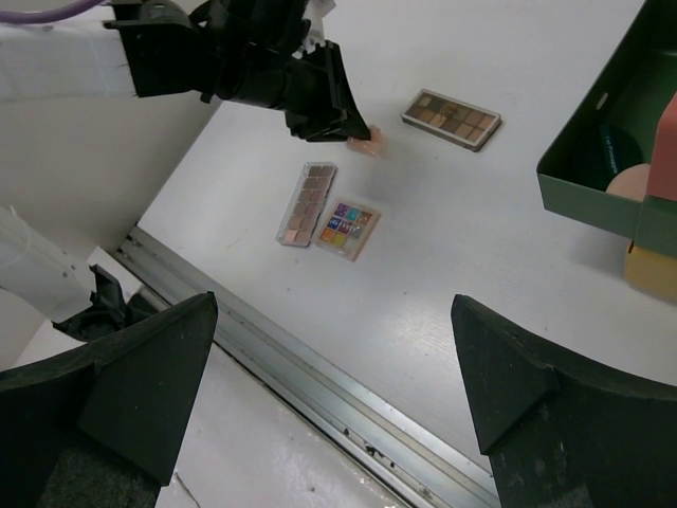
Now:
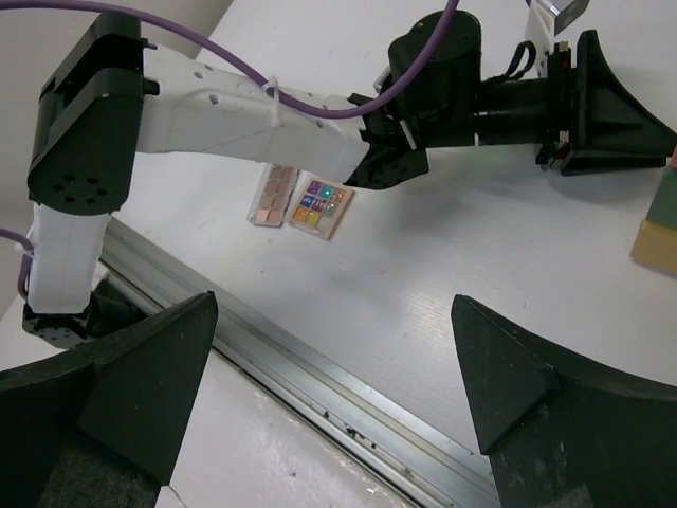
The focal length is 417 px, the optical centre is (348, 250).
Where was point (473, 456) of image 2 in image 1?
[492, 479]
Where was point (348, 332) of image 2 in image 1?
[370, 351]
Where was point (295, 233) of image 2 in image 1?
[322, 253]
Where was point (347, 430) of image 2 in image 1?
[366, 448]
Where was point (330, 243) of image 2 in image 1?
[355, 264]
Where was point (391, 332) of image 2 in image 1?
[413, 352]
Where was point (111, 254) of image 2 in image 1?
[144, 269]
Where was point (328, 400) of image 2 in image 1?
[348, 417]
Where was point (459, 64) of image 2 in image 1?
moved
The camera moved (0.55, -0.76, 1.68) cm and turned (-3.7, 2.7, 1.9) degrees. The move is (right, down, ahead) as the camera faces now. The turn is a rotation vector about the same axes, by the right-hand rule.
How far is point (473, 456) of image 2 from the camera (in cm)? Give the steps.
Same point in image 1: (492, 479)
Lens distortion: small
Corrected for the turn = (492, 479) rotated by (3.7, -2.7, -1.9) degrees = (473, 438)
Shift in y = 438 - 456 = -18 px
Pixels from centre = 438 - 250 = 188 px
Depth = (focal length * move down - pixels from centre * move ahead) / shift = (417 * (-0.76) - 188 * 1.68) / (-18) = (-316.92 - 315.84) / (-18) = -632.76 / (-18) = 35.2 cm
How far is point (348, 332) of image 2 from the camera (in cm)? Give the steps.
Same point in image 1: (370, 351)
Lens distortion: small
Corrected for the turn = (370, 351) rotated by (3.7, -2.7, -1.9) degrees = (353, 322)
Shift in y = 322 - 332 = -10 px
Pixels from centre = 322 - 250 = 72 px
Depth = (focal length * move down - pixels from centre * move ahead) / shift = (417 * (-0.76) - 72 * 1.68) / (-10) = (-316.92 - 120.96) / (-10) = -437.88 / (-10) = 43.8 cm
